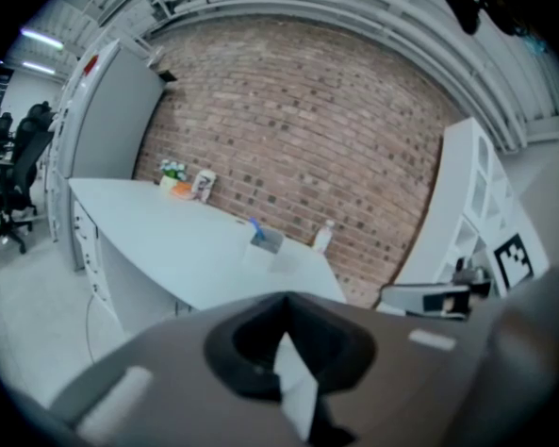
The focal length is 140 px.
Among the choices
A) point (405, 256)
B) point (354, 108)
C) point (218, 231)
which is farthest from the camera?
point (405, 256)

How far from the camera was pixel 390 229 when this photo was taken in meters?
0.750

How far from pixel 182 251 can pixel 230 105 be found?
2.987 ft

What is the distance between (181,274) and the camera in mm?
248

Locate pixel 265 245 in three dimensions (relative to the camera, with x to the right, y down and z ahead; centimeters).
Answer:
(-4.2, 6.7, 42.1)

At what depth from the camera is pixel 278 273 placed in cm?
40.1

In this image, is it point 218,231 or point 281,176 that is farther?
point 281,176

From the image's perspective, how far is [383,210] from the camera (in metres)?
0.737

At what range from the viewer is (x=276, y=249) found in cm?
40.2

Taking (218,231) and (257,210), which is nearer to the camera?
(218,231)

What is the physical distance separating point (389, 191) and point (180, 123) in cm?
146.3

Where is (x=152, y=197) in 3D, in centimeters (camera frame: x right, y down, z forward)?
(-60.1, -12.0, 53.7)

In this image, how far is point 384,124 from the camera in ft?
2.118

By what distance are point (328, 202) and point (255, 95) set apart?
2.601 ft

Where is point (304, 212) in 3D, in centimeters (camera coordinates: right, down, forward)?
(13.7, -6.1, 78.4)

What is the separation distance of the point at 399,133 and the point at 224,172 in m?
1.121

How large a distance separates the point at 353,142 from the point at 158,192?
1.122 meters

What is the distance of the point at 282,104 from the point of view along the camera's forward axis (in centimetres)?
68.9

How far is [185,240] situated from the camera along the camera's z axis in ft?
1.192

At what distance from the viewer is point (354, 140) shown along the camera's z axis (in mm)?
687

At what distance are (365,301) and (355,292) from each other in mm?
124

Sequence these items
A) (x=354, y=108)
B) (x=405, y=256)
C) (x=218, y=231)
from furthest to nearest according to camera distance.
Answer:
(x=405, y=256), (x=354, y=108), (x=218, y=231)
